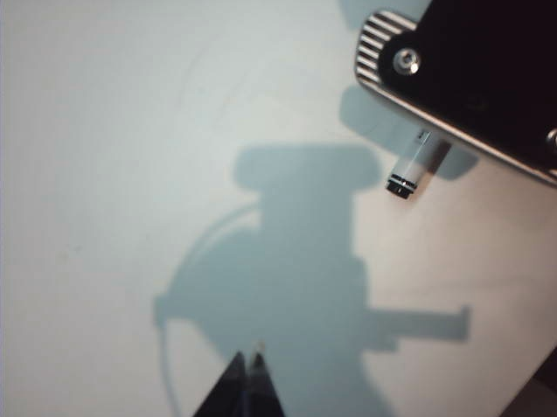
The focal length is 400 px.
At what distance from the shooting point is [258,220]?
0.25 meters

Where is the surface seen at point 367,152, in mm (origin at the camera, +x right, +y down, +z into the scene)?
(52, -33, 232)

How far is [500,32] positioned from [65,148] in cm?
27.6

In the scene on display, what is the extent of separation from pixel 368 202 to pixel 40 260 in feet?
0.78

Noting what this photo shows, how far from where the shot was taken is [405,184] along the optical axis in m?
0.22

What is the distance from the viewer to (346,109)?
0.23m

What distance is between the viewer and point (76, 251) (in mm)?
285

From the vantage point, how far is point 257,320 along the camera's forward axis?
0.25 m

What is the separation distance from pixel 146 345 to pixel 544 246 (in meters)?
0.25

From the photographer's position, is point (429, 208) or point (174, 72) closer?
point (429, 208)

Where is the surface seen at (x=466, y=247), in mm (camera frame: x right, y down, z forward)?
(105, 22, 220)

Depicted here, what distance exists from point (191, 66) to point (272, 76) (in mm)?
54

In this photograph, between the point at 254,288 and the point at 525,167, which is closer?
the point at 525,167

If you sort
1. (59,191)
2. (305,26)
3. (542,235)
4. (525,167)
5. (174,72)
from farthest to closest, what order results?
1. (59,191)
2. (174,72)
3. (305,26)
4. (542,235)
5. (525,167)

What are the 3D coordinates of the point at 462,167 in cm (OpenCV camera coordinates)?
(10.2, -2.3, 21.9)

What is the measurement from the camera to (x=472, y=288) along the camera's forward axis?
0.722ft

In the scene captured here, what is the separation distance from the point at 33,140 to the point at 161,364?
0.18 m

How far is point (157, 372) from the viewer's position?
0.893ft

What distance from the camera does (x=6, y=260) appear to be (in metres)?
0.30

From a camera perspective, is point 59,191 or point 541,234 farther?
point 59,191

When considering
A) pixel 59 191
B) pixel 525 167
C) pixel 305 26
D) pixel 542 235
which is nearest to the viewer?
pixel 525 167

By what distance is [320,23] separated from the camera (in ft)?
0.78

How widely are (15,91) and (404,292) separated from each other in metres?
0.30
